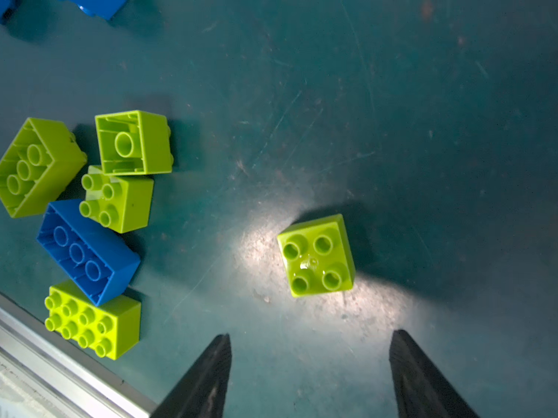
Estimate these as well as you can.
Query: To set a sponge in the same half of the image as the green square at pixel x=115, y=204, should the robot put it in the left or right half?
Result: left
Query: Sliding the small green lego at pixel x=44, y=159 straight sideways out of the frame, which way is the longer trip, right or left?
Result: right
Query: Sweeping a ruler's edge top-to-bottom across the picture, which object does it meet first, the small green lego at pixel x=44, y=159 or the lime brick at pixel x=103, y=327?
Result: the small green lego
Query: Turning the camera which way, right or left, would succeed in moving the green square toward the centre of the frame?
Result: left
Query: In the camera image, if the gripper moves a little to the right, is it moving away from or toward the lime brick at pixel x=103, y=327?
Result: away from
